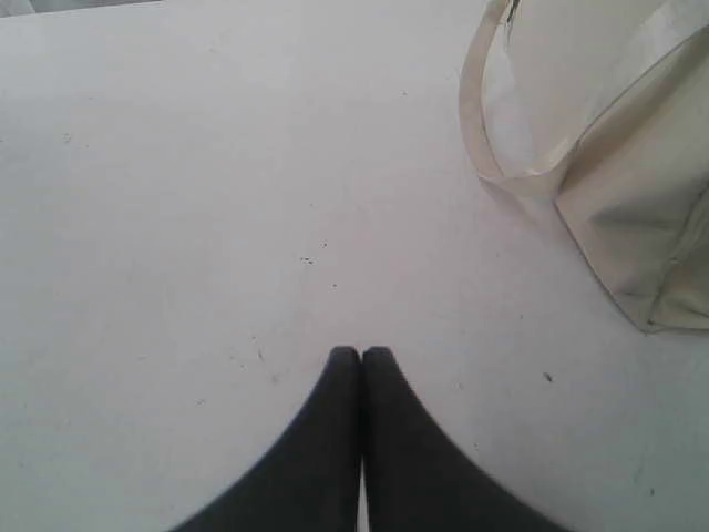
depth to pixel (x=193, y=136) (metres): 0.438
pixel (x=162, y=51) depth beyond pixel (x=393, y=307) (metres): 0.254
nearest pick (pixel (x=608, y=235), pixel (x=573, y=505)): pixel (x=573, y=505)
pixel (x=224, y=317) depth (from camera) (metres): 0.302
range pixel (x=573, y=505) to pixel (x=224, y=317) (metres): 0.190
depth at pixel (x=72, y=386) (metres): 0.278
distance from pixel (x=162, y=51) to pixel (x=72, y=386) (metres): 0.384
